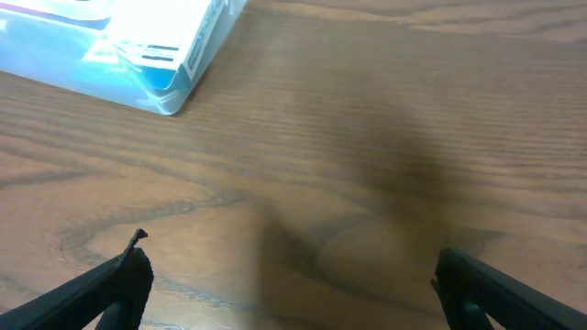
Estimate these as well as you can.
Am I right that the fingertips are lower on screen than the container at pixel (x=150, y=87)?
Yes.
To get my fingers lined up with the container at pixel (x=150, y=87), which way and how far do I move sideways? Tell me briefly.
Probably 96 millimetres left.
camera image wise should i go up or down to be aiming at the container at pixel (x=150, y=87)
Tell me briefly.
Up, toward the container at pixel (x=150, y=87).
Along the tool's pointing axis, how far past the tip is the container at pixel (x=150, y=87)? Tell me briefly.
Roughly 132 millimetres ahead of the tips.
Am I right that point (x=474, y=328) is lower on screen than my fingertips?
Yes.
